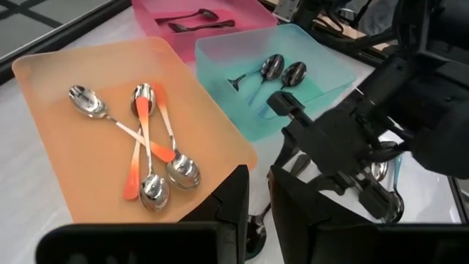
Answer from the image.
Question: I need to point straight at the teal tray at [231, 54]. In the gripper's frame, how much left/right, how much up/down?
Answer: Left 0.021 m, up 0.044 m

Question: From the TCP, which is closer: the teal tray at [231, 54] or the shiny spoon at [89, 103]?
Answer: Nearer: the shiny spoon

